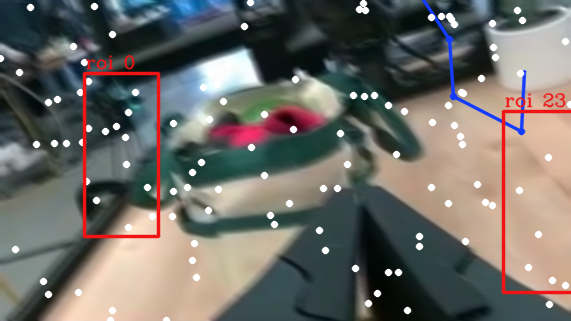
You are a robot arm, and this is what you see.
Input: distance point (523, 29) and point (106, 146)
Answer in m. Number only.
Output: 4.4
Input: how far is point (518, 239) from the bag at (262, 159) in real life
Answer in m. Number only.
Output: 0.2
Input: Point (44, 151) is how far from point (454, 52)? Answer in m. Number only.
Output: 4.2
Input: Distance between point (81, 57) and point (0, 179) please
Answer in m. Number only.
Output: 1.2
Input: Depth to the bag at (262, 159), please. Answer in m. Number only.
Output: 0.3
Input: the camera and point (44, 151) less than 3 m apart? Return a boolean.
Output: false
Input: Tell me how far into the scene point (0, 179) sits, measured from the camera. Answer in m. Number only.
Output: 4.3
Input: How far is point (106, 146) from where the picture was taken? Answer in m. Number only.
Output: 4.7
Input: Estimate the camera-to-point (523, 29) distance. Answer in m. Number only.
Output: 0.6
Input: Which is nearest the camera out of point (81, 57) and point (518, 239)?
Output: point (518, 239)
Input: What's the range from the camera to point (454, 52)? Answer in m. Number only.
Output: 0.8
